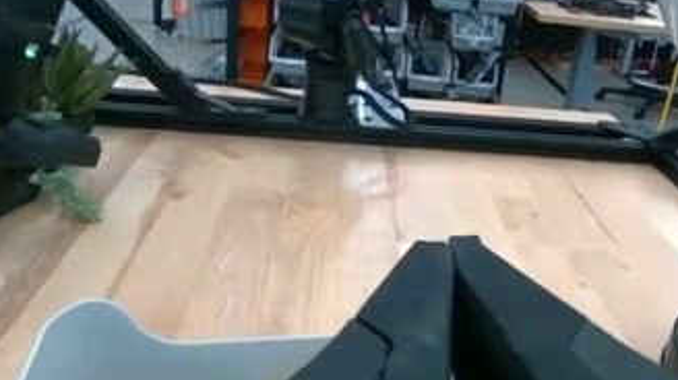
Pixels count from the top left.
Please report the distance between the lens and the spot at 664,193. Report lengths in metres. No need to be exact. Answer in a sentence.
The spot at 664,193 is at a depth of 0.66 m.
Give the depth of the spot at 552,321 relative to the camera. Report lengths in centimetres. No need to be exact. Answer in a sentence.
The spot at 552,321 is at a depth of 7 cm.
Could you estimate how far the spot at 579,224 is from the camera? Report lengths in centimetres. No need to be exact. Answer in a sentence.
The range from the camera to the spot at 579,224 is 58 cm.
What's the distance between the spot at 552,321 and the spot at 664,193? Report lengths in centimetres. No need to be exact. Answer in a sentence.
Measured in 3D, the distance from the spot at 552,321 to the spot at 664,193 is 66 cm.
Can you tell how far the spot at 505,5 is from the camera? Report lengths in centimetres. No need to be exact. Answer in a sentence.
The spot at 505,5 has a depth from the camera of 214 cm.
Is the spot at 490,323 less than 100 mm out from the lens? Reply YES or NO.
YES
